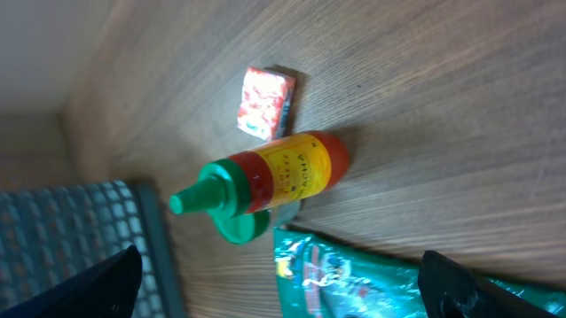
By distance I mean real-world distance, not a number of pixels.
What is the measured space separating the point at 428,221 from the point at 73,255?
0.481 m

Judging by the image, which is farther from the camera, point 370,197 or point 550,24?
point 370,197

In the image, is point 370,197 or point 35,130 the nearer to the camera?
point 370,197

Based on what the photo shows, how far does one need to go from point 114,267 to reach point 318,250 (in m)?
0.261

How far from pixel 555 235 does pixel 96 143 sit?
0.818m

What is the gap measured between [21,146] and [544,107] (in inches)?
41.73

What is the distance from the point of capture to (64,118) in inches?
31.90

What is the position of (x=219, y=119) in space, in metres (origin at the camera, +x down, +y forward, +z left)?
(-0.056, 0.404, 0.089)

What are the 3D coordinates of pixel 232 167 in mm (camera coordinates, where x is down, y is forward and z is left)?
(6, 186, 32)

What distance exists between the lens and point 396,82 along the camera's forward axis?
254mm

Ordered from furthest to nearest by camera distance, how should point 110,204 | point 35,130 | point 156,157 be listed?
1. point 35,130
2. point 156,157
3. point 110,204

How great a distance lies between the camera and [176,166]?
0.490 meters

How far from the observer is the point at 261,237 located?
0.389m

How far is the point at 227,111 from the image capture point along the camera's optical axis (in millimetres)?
392

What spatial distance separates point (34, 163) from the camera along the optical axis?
2.562 feet

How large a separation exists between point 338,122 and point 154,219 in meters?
0.417

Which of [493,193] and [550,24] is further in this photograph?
[493,193]

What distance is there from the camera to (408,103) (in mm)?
251

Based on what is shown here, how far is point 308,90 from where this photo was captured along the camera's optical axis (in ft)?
1.016

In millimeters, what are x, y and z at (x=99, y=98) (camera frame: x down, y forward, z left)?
(-136, 640, 413)

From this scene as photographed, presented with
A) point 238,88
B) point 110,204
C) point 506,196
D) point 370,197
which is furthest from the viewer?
point 110,204

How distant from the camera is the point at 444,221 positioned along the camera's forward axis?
24.8cm

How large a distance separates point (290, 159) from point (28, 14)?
59.0 cm
